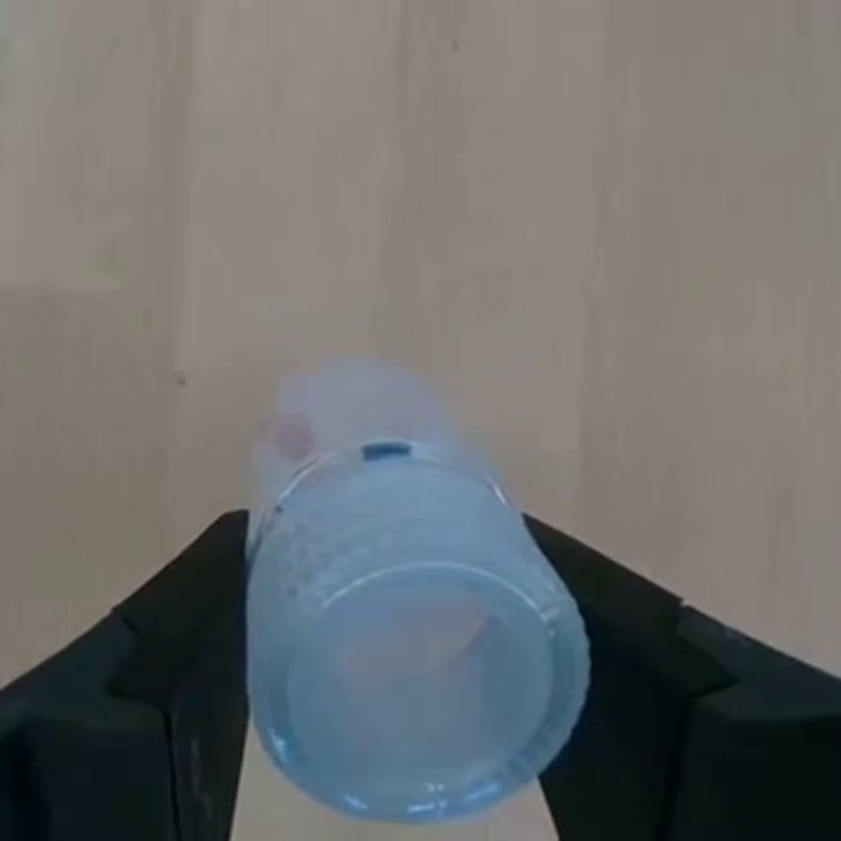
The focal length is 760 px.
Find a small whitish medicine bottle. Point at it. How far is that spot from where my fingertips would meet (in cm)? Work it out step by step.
Where the fingertips would meet: at (389, 542), depth ≈ 10.9 cm
Small whitish medicine bottle: at (412, 643), depth ≈ 7.4 cm
Forward = object depth − fingertip depth = 7.4 − 10.9 = -3.5 cm
Right of the fingertips ≈ -0.1 cm
Down from the fingertips ≈ 0.4 cm
Total distance = √(forward² + right² + down²) = √((-3.5)² + (-0.1)² + 0.4²) = 3.5 cm
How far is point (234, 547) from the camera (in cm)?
9.0
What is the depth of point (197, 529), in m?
0.17
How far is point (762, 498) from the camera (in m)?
0.18
